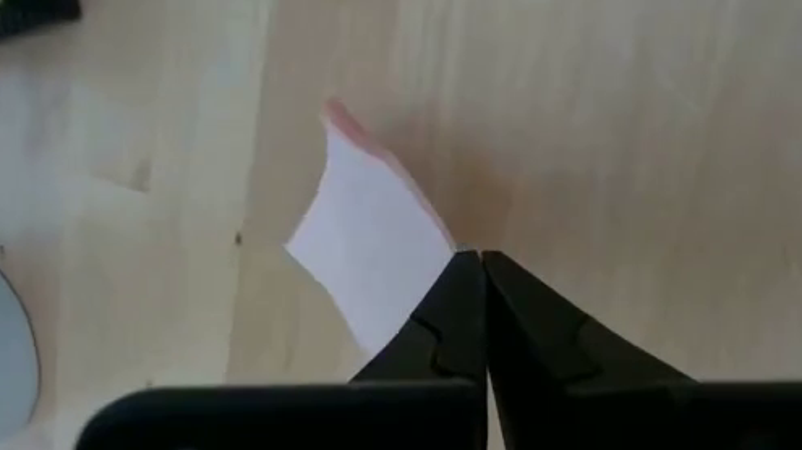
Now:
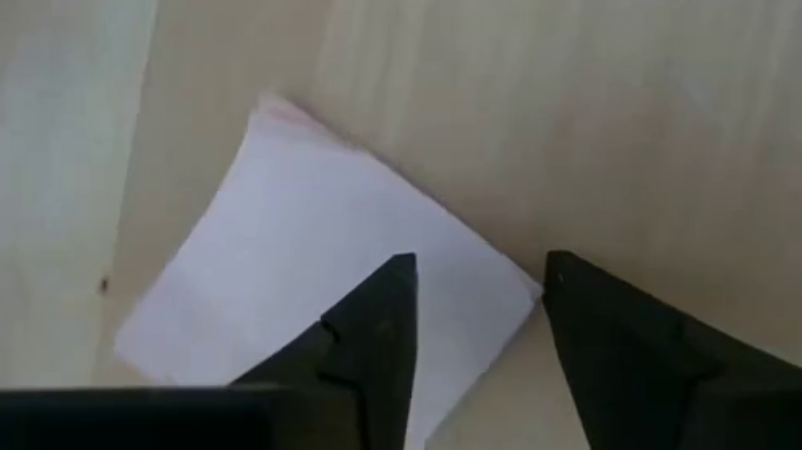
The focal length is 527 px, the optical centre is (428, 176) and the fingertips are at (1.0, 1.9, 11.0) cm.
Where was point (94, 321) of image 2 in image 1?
[233, 265]
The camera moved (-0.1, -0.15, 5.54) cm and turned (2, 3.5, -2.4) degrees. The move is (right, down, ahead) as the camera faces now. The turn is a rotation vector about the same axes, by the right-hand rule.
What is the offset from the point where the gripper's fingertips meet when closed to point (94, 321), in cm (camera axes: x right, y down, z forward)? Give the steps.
Match in image 1: (233, 265)
Lens distortion: small
Without the rotation = (233, 265) rotated by (-2, -3.5, 2.4) degrees = (190, 277)
Shift in x = 190 - 94 = 96 px
Pixels from centre = 190 - 428 = -238 px
Depth = (focal length * move right - pixels from centre * move ahead) / shift = (527 * (-0.1) - (-238) * 5.54) / 96 = (-52.7 - (-1318.52)) / 96 = 1265.82 / 96 = 13.2 cm
Right of the camera ≈ -8.5 cm
Down from the camera ≈ 3.7 cm
Offset = (right, down, depth) - fingertips = (-8.5, 3.7, 13.2) - (1.0, 1.9, 11.0) = (-9.5, 1.8, 2.2) cm
Is that point where the fingertips would close? no
